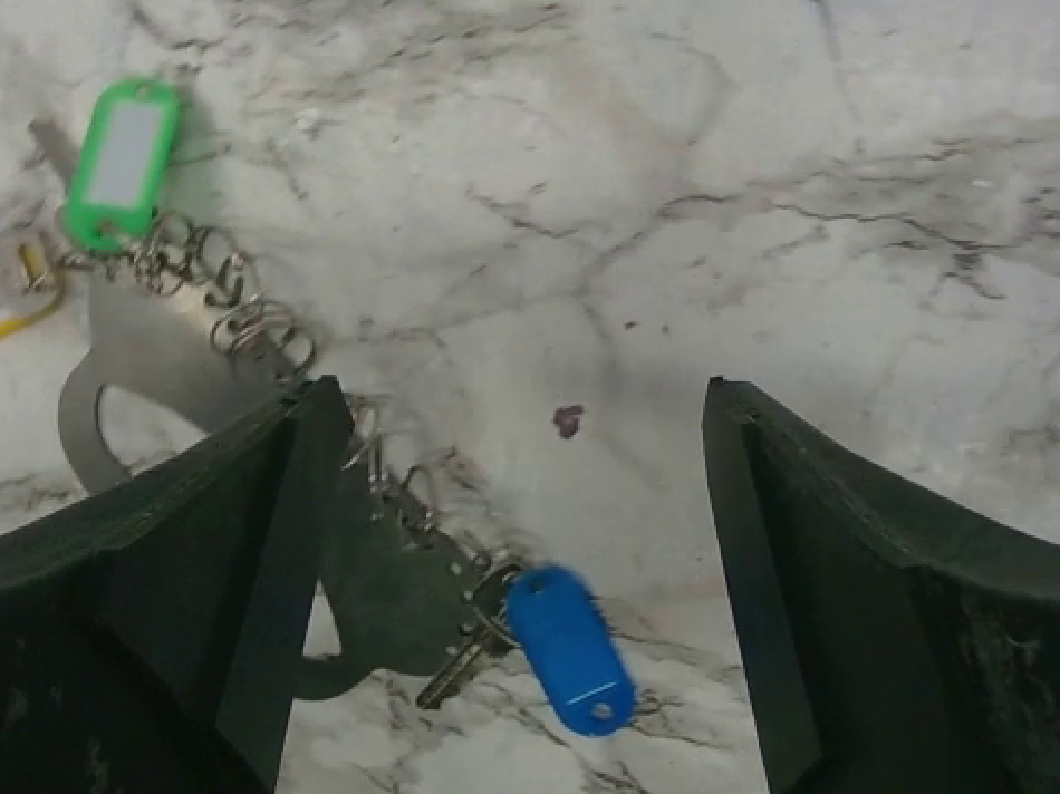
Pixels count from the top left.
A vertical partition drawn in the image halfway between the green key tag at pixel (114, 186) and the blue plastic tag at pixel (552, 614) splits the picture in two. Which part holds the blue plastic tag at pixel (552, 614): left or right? Right.
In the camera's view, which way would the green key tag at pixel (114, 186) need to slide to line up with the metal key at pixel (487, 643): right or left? Right.
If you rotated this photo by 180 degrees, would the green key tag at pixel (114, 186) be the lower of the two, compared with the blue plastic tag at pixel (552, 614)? Yes.
